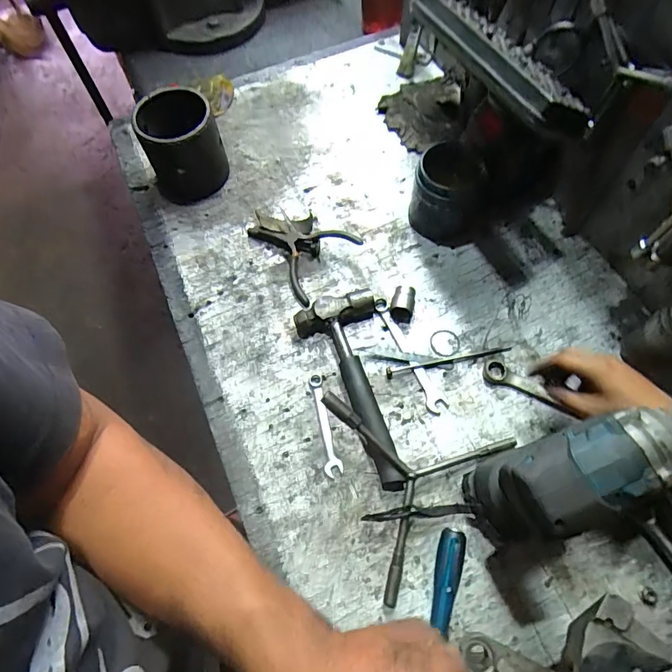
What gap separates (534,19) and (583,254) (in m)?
0.307

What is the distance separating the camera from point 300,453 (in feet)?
1.761

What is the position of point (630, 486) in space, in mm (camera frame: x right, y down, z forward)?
(189, 97, 292)

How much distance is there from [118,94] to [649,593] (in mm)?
1866

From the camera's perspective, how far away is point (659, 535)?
1.555 ft

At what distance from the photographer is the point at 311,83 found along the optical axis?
79.6 centimetres

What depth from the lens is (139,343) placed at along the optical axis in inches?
58.84

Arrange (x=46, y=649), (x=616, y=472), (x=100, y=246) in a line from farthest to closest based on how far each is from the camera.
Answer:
(x=100, y=246)
(x=616, y=472)
(x=46, y=649)

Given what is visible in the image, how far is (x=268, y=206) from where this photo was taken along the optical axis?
2.228 feet

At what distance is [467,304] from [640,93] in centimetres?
29.0

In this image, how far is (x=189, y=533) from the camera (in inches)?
12.35

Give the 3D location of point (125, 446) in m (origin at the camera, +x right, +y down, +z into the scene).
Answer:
(-0.157, 0.083, 0.336)

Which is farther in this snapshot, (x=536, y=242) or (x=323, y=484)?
(x=536, y=242)

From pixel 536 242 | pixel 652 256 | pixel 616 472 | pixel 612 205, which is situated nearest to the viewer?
pixel 616 472

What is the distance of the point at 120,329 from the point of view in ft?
4.928

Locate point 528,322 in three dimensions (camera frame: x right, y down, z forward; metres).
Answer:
(0.256, -0.018, 0.602)

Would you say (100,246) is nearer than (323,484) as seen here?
No

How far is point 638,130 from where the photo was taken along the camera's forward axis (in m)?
0.512

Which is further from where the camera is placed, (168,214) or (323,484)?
(168,214)

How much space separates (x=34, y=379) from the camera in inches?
11.11

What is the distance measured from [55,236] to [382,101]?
1.388 metres

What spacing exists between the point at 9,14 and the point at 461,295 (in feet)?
6.948

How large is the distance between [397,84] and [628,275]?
1.663 feet
